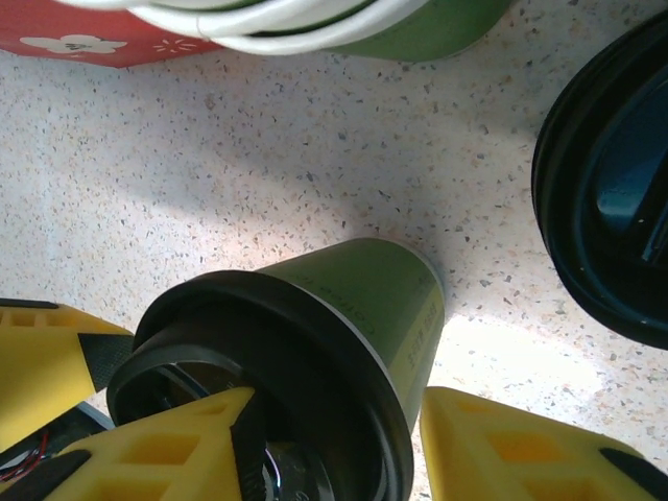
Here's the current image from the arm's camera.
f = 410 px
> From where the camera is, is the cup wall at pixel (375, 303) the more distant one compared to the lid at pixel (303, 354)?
yes
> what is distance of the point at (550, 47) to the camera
14.6 centimeters
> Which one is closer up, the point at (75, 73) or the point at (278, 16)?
the point at (278, 16)
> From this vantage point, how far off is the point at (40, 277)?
35.3 centimeters
